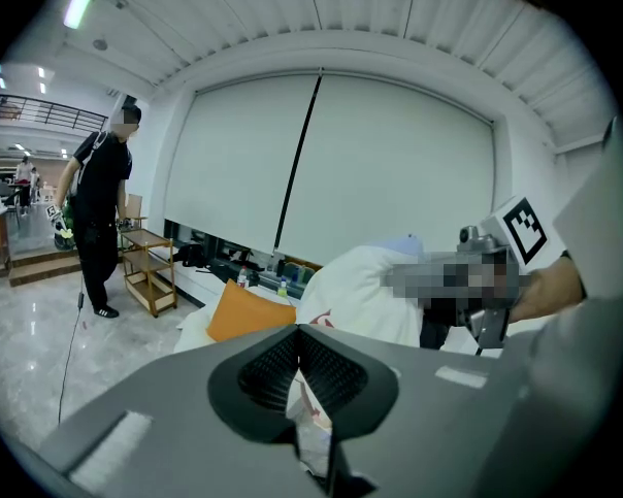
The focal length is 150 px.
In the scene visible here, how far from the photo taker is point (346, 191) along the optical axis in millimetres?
1139

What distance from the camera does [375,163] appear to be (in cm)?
107.1

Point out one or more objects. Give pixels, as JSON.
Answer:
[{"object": "wooden trolley", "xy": [151, 269]}]

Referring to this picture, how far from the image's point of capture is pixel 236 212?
132.8 centimetres

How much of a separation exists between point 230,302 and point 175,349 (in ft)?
1.49

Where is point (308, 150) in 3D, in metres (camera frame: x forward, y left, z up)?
(1.148, 0.015, 0.806)

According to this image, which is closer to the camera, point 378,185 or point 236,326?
point 236,326

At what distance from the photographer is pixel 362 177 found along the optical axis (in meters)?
1.10

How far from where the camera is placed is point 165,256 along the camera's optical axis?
4.529ft

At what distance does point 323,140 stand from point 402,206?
31.88 inches

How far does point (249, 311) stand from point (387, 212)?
3.834ft

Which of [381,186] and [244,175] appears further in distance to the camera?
[244,175]

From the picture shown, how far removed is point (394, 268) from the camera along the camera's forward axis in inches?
5.93

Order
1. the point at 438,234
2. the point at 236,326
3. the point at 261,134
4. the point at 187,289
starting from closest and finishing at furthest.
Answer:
the point at 236,326, the point at 438,234, the point at 261,134, the point at 187,289

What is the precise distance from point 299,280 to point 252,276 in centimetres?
67.4

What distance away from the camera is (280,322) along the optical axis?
32.70 inches

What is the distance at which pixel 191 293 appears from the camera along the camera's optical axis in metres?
1.34

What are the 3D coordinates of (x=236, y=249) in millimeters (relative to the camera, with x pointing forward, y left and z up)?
(1774, 907, 3)
